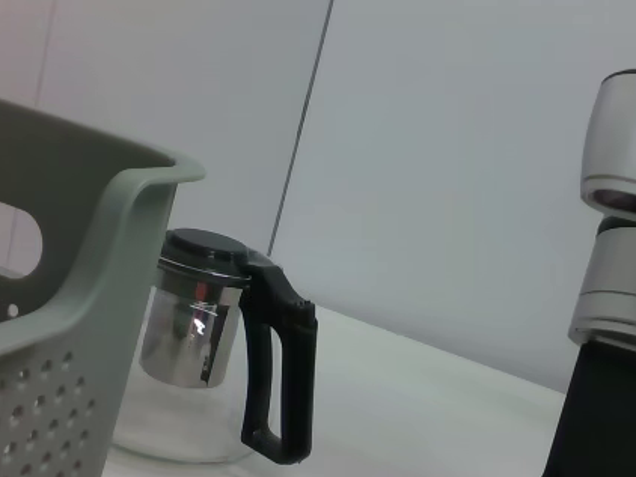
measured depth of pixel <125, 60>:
68.0 centimetres
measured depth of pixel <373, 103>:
91.6 centimetres
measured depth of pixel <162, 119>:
74.2 centimetres
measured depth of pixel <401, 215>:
92.2 centimetres
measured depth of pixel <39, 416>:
24.8 centimetres
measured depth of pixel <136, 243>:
26.4 centimetres
